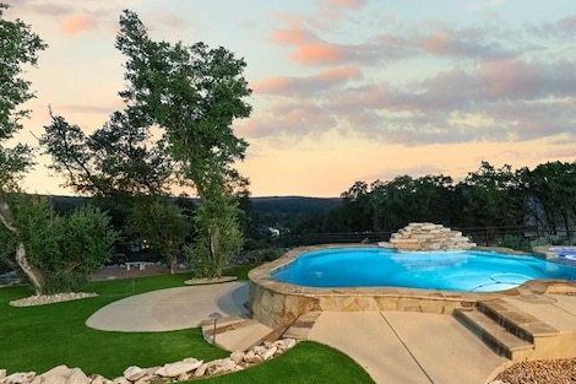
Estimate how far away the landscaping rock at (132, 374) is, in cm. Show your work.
Edge pixels: (122, 373), (145, 373)
Physical size ≈ 32.4 cm
Apparent size = 145 - 122 = 23 px
Focal length ≈ 380 px
Depth = focal length · physical size / apparent size = 380 · 32.4 / 23 = 535.3 cm
